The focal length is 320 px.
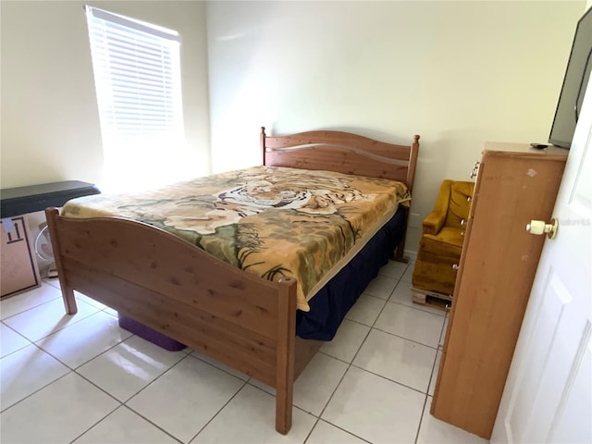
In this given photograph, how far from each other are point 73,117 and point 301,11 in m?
2.38

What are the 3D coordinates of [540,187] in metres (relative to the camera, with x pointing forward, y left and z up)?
(1.08, -0.82, 0.12)

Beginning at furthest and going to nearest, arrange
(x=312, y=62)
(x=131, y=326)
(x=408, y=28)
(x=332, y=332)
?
1. (x=312, y=62)
2. (x=408, y=28)
3. (x=131, y=326)
4. (x=332, y=332)

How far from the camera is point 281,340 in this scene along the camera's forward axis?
123 cm

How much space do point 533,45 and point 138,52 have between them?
348cm

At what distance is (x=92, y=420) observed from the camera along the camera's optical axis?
1.42 meters

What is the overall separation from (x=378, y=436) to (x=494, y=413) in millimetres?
487

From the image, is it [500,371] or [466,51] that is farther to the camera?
[466,51]

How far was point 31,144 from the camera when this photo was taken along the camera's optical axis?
8.45 feet

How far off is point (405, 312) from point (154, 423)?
5.51ft

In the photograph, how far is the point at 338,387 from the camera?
1.64 meters

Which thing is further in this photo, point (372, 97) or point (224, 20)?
point (224, 20)

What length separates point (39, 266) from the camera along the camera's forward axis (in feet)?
8.83

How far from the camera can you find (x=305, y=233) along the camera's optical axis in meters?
1.56

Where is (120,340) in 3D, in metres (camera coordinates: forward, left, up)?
(1.93, 1.05, -0.71)

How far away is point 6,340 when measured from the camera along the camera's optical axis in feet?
6.18

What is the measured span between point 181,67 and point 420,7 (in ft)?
8.37

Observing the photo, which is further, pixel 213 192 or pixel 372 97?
pixel 372 97

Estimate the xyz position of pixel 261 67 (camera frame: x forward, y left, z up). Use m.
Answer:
(3.62, 0.39, 1.74)

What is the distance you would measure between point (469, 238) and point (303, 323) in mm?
738

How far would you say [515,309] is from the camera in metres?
1.20

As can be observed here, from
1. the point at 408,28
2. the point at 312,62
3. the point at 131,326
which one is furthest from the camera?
the point at 312,62

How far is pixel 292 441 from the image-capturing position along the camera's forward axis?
135 centimetres
